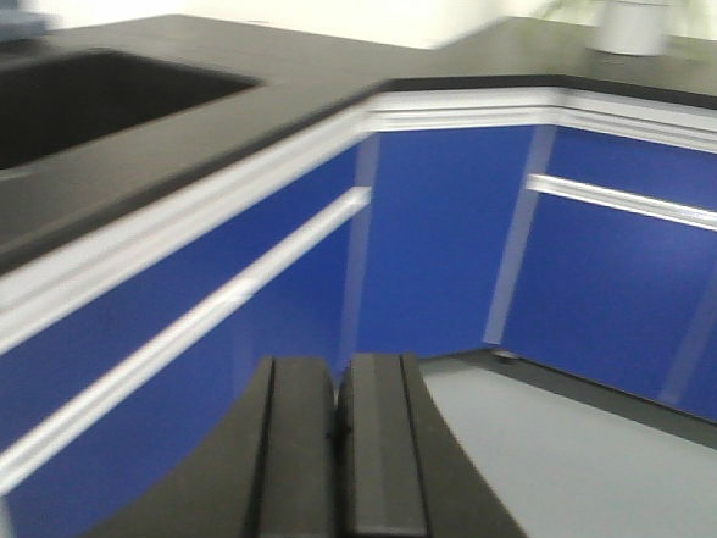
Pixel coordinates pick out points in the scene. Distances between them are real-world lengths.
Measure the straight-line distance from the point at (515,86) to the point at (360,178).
About 32.8 cm.

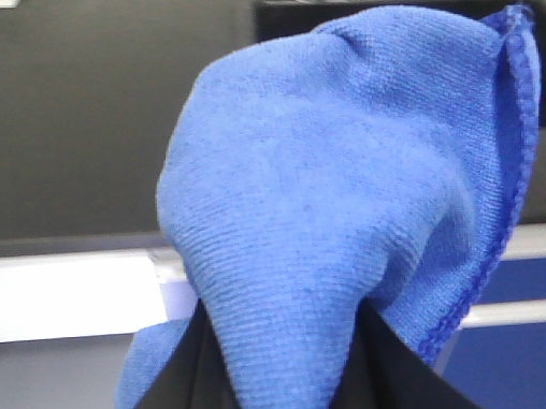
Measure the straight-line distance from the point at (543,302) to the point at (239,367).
About 72.3 cm.

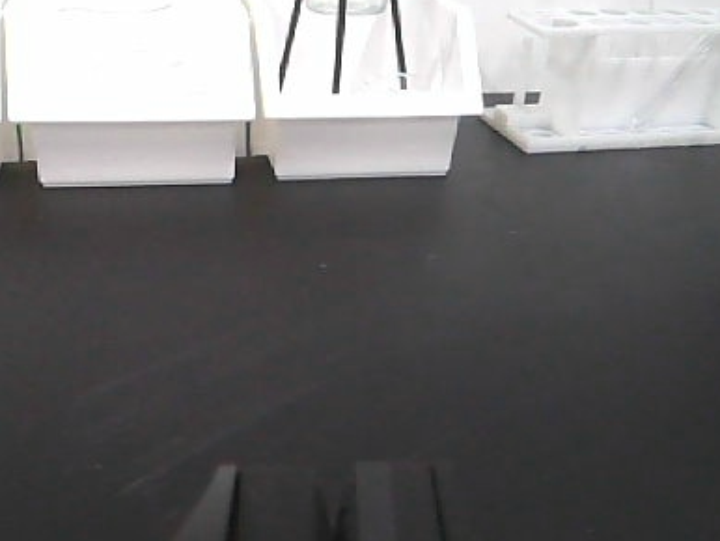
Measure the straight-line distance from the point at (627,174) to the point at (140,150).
About 35.7 cm.

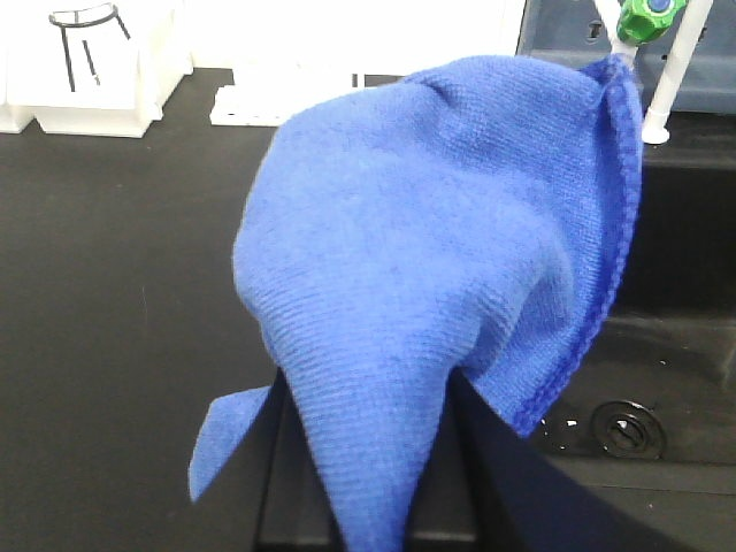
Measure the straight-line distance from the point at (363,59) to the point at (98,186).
About 39.3 cm.

